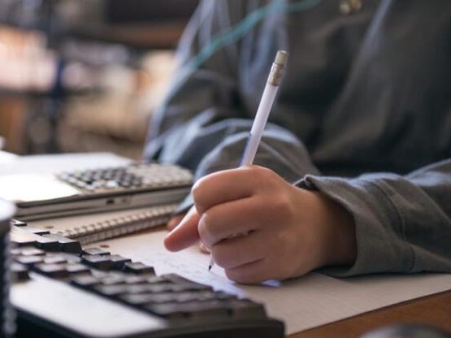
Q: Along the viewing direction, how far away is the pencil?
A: 942 mm
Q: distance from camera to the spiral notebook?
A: 1020 mm
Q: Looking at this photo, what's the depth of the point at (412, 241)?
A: 986 mm
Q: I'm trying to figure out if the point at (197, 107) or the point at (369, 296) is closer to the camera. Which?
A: the point at (369, 296)
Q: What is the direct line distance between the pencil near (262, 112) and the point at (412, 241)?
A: 162 mm
